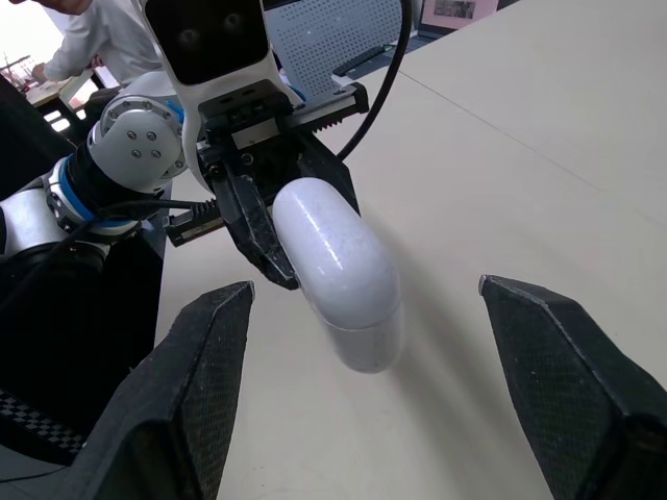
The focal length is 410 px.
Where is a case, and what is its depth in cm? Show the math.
Location: (340, 272)
Edge pixels: (304, 294), (385, 249)
Size in the image = √((385 − 304)² + (294 − 249)²) = 93 px
Actual size ≈ 2.2 cm
Depth = focal length × actual size ÷ size in the image = 410 × 2.2 ÷ 93 = 9.7 cm
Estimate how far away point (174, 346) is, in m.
0.068
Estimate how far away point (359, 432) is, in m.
0.238
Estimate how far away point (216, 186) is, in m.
0.166
